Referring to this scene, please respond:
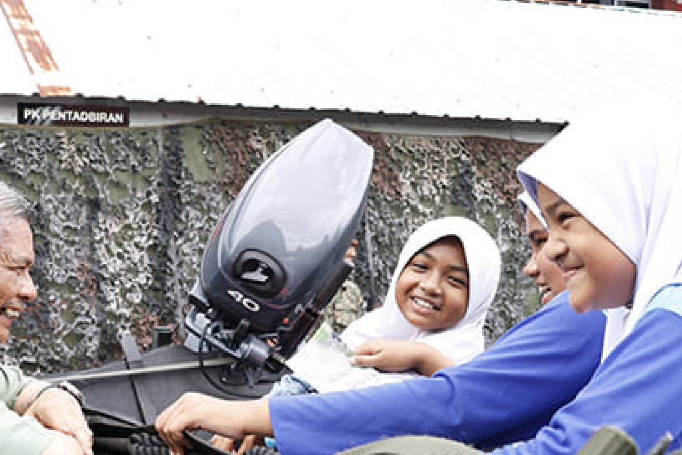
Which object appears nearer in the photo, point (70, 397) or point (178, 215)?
point (70, 397)

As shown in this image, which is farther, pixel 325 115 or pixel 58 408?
pixel 325 115

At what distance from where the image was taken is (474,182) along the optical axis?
6972 millimetres

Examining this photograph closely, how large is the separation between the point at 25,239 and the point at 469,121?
206 inches

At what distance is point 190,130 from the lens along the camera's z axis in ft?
20.1

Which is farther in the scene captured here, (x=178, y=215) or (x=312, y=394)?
(x=178, y=215)

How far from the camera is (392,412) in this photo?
6.30ft

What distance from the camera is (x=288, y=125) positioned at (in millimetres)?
6436

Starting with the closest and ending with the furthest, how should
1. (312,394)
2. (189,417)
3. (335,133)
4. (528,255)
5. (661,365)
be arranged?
(661,365) < (189,417) < (312,394) < (335,133) < (528,255)

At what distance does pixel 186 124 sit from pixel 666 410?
5.14 metres

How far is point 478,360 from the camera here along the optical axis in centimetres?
202

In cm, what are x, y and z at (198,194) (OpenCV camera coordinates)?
(-90, -21, 610)

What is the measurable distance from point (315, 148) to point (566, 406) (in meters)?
2.17

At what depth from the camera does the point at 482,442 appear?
2.04 metres

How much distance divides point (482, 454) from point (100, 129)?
513 cm

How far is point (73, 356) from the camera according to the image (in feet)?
18.7

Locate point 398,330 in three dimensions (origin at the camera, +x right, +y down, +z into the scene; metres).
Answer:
(0.19, 0.34, 3.17)

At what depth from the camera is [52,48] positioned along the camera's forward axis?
6.38 metres

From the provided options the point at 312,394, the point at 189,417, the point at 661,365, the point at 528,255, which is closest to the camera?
the point at 661,365

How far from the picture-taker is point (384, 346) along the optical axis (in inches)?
115

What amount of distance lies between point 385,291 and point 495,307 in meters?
0.98

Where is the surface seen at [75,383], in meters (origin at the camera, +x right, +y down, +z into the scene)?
(-0.82, 0.48, 2.92)

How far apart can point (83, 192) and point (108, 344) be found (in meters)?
0.93
